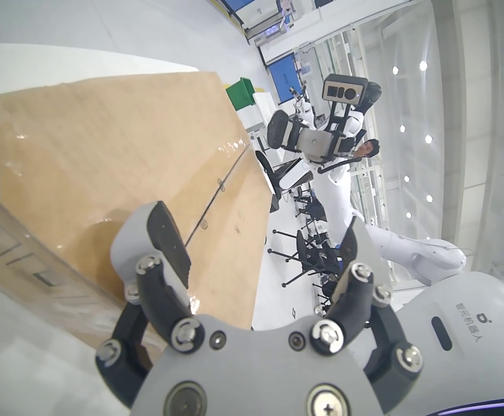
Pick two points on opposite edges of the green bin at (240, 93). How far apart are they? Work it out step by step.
True span ≈ 22.4 cm
Edges: (236, 83), (247, 105)
Span in the image = √((247 − 236)² + (105 − 83)²) = 25 px
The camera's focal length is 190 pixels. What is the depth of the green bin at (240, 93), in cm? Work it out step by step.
Distance = focal length × true span / span in the image = 190 × 22.4 / 25 = 170.2 cm
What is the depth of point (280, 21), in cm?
415.0
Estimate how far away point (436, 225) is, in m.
5.177
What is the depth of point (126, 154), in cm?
11.4
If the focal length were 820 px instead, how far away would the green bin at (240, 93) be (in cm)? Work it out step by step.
Distance = focal length × true span / span in the image = 820 × 22.4 / 25 = 734.7 cm
